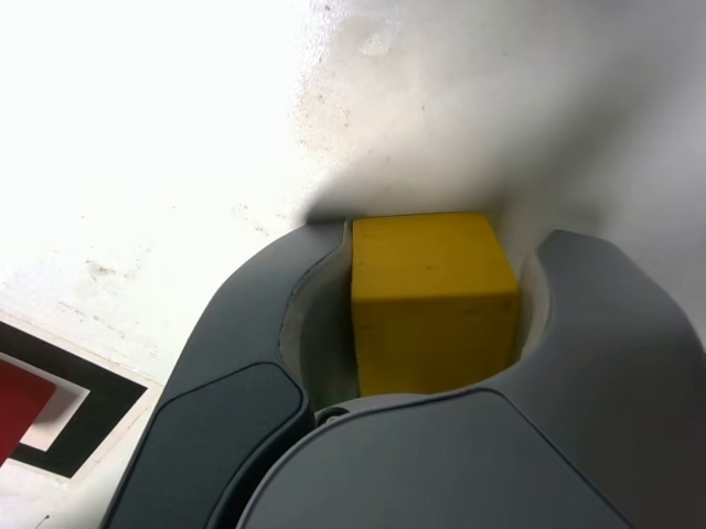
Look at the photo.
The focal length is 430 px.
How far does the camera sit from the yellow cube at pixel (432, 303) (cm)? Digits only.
10.0

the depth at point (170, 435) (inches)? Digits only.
2.6

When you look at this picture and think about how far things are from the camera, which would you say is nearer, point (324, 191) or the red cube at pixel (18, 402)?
point (324, 191)

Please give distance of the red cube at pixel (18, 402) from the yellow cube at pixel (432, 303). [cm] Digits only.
17.1

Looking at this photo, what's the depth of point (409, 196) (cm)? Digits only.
12.9

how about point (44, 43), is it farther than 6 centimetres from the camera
yes

